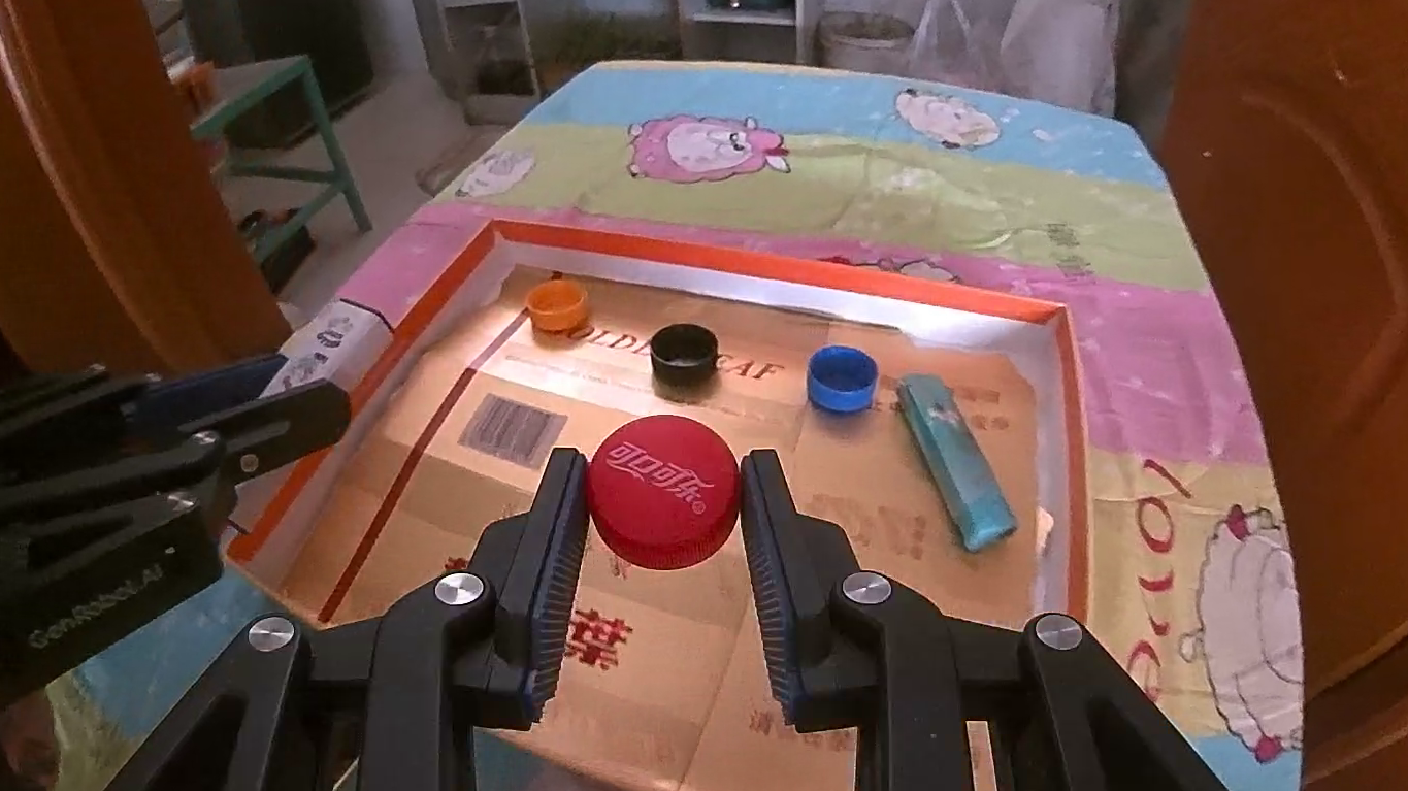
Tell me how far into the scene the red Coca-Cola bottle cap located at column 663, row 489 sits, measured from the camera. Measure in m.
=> 0.114 m
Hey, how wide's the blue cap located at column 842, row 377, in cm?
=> 3.0 cm
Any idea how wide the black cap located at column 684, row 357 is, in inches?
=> 1.2 in
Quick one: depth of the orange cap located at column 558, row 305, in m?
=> 0.314 m
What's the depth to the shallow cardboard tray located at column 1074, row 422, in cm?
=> 20.8 cm
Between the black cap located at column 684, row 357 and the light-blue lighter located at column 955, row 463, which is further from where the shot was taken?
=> The black cap
